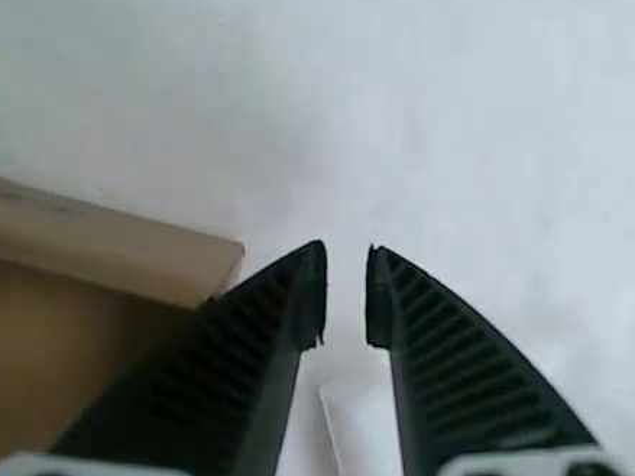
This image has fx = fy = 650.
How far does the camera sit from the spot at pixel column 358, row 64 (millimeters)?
The camera is 163 mm from the spot at pixel column 358, row 64.

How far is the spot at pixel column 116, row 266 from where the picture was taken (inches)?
Estimated at 4.9 in.

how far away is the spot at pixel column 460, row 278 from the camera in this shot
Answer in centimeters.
The spot at pixel column 460, row 278 sits about 16.6 cm away.

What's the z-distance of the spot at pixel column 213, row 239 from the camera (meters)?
0.161 m, roughly.

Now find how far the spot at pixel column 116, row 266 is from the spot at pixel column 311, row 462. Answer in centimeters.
My estimate is 7.6 cm.

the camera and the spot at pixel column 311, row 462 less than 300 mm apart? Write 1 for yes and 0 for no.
1

